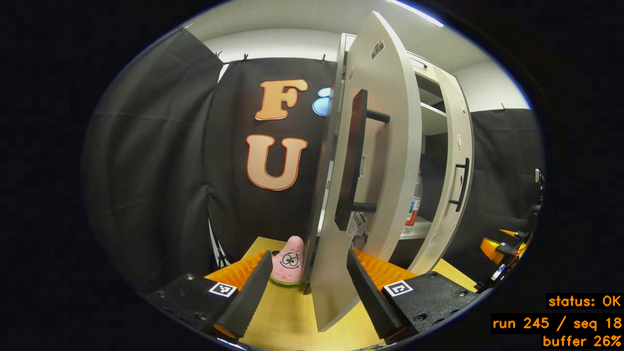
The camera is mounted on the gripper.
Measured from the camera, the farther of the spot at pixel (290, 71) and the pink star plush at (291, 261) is the spot at pixel (290, 71).
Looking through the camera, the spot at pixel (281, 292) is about forty-one centimetres away.
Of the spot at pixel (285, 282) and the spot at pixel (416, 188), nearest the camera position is the spot at pixel (416, 188).
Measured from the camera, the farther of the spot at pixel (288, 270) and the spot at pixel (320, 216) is the spot at pixel (288, 270).
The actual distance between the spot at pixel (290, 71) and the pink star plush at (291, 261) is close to one hundred ten centimetres.
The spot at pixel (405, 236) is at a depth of thirty-eight centimetres.
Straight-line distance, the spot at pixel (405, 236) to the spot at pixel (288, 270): forty-one centimetres.
